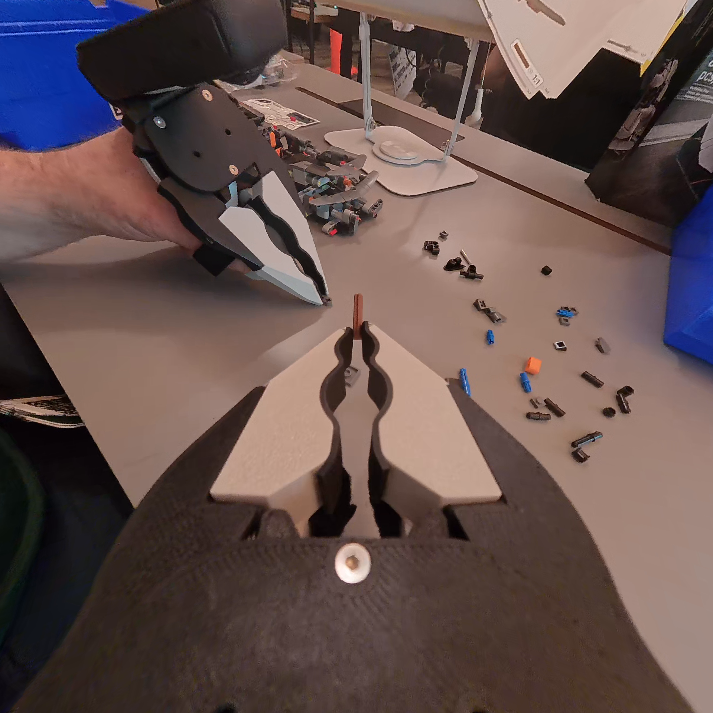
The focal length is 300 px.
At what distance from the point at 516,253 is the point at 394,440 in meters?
0.358

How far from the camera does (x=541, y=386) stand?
24.1cm

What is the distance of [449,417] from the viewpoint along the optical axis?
0.083 metres

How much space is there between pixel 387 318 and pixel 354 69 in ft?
12.040

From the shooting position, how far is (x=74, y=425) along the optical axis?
214mm

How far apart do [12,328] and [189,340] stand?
189mm

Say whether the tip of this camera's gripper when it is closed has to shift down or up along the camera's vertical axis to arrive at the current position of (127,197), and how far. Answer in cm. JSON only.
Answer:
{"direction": "up", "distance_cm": 9.0}

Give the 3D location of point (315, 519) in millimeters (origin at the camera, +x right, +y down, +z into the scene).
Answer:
(-23, 92, 169)

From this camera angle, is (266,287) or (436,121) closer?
(266,287)

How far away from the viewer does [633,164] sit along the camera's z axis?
16.35 inches

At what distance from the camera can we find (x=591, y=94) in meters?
0.842

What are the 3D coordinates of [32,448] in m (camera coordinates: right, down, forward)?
(-0.258, 0.073, 0.238)

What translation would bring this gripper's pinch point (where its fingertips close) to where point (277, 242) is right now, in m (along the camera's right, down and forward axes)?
(-0.067, -0.080, 0.097)

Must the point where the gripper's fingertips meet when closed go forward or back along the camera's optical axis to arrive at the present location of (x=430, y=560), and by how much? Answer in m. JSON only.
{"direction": "back", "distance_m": 0.103}

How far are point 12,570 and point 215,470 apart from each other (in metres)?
0.239

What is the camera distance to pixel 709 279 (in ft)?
0.871

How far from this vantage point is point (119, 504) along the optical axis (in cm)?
23.9

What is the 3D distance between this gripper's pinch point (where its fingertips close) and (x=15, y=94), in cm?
50.8

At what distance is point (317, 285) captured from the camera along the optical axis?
0.266 meters

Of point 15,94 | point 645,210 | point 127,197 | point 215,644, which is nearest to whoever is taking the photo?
point 215,644

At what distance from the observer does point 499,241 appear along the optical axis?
363 millimetres

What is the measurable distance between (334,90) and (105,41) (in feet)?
2.277

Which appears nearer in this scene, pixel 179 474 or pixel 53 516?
pixel 179 474

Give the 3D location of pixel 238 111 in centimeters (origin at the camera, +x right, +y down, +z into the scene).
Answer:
(-7.9, -16.5, 20.2)

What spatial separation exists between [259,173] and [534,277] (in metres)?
0.291

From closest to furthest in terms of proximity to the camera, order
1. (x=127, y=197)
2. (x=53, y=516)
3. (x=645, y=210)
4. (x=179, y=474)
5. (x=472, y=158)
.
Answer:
(x=179, y=474), (x=127, y=197), (x=53, y=516), (x=645, y=210), (x=472, y=158)

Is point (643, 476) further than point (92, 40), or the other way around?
point (643, 476)
